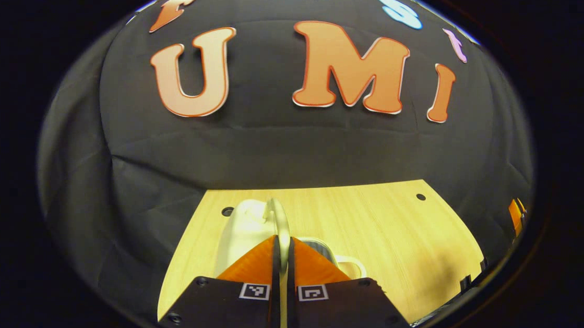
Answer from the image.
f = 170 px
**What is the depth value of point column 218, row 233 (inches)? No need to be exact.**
About 20 in.

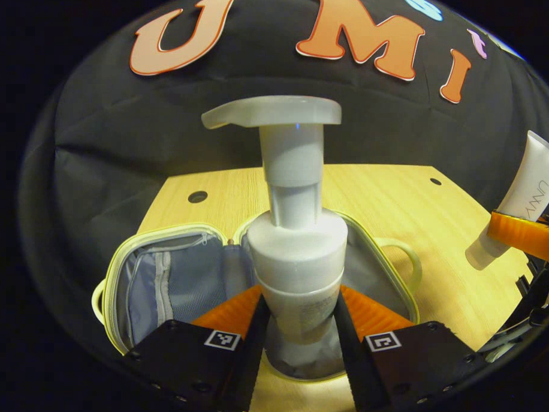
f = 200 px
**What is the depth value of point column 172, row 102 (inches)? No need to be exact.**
About 15 in.

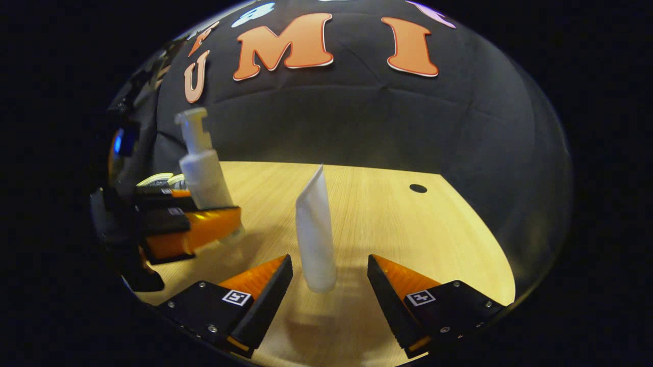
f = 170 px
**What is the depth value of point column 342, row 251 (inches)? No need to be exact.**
About 9 in.

